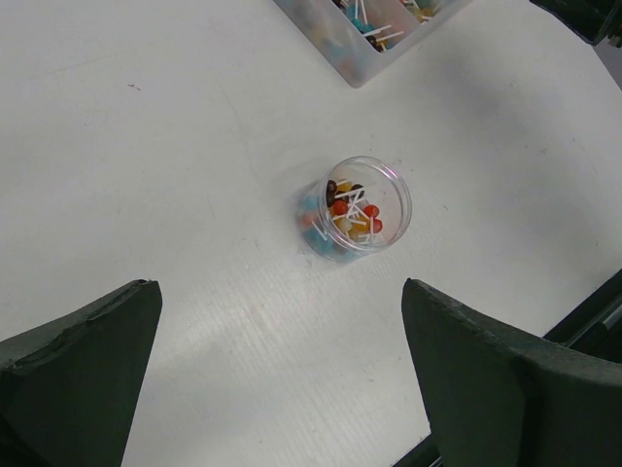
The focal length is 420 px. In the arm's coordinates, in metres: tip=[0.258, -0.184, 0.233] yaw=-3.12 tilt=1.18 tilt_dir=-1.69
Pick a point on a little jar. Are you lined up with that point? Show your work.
Little jar: at (355, 204)
Spot straight below the gripper: (198, 329)
Error right in the picture: about 0.124 m
Error up in the picture: about 0.108 m
Picture right, in the arm's axes = (cos(yaw), sin(yaw)) = (cos(-3.12), sin(-3.12)) = (-1.000, -0.022)
Picture up, in the arm's axes = (-sin(yaw), cos(yaw)) = (0.022, -1.000)
Move = error right * picture right + error up * picture up = 0.124 * (-1.000, -0.022) + 0.108 * (0.022, -1.000) = (-0.122, -0.111) m
Target = tip + move = (0.258, -0.184) + (-0.122, -0.111) = (0.136, -0.295) m
Distance to move = sqrt((-0.122)^2 + (-0.111)^2) = 0.165 m
Lined up (within 0.02 m)? 0.165 >= 0.02, so no
